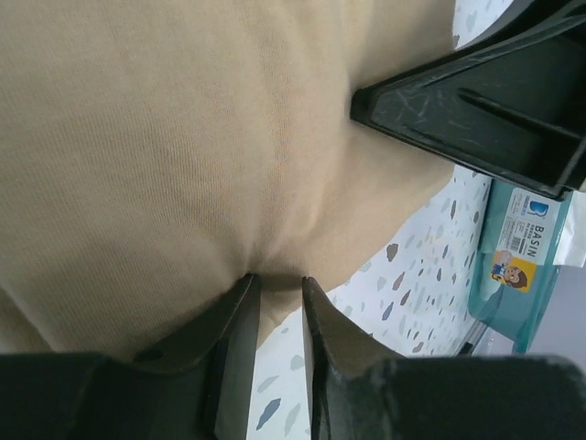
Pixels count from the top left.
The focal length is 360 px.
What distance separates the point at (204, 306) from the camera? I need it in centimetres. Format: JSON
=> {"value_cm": 11.8}
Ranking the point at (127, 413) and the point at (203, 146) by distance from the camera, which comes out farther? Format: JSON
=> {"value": "point at (203, 146)"}
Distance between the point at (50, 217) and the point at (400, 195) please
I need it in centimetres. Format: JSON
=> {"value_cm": 17.1}
